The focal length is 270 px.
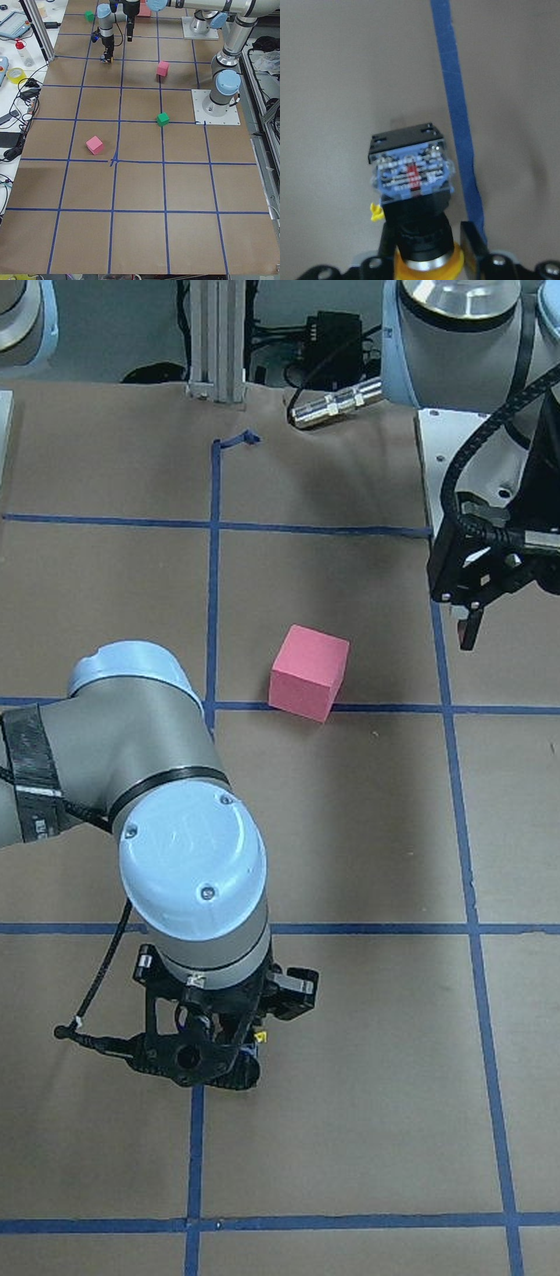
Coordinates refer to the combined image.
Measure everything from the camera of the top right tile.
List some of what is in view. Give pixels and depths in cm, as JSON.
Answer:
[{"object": "button", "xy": [412, 192], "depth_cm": 11.5}]

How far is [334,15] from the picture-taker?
14.6 centimetres

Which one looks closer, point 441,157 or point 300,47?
point 441,157

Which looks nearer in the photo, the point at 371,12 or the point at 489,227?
the point at 371,12

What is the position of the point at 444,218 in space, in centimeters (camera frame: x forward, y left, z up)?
(13.2, -1.2, -3.8)

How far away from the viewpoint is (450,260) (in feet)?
0.429

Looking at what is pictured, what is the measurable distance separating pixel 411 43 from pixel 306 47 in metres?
0.059

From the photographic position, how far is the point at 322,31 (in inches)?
5.84

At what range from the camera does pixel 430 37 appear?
0.481 ft

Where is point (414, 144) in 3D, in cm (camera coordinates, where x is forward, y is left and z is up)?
(11.6, 0.2, -0.2)

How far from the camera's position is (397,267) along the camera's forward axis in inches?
5.11

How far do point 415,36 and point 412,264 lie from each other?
0.379 feet

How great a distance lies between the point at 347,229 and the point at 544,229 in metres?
0.121

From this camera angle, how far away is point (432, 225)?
0.125 m

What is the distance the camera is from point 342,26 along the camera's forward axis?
0.483ft

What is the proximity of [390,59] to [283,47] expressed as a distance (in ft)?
0.203

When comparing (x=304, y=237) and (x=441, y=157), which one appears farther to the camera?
(x=304, y=237)

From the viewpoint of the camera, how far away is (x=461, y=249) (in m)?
0.148
